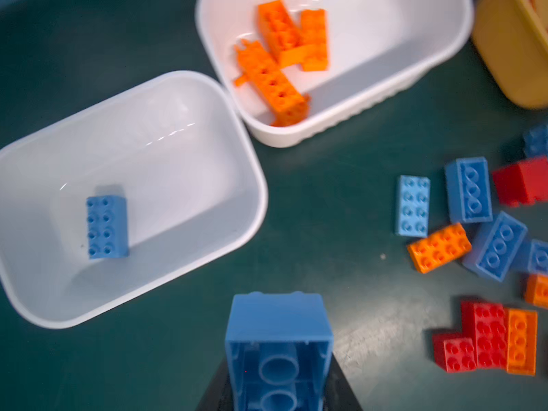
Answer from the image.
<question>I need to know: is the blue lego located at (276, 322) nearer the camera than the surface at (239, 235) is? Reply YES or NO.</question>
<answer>YES</answer>
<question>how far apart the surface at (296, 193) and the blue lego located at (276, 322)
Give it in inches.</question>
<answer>8.2 in</answer>
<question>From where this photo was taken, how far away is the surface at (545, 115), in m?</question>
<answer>0.280 m</answer>
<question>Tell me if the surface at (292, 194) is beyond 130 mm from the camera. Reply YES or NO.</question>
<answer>YES</answer>
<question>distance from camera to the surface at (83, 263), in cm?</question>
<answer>25.8 cm</answer>
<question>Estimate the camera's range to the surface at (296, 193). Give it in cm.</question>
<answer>27.1 cm</answer>
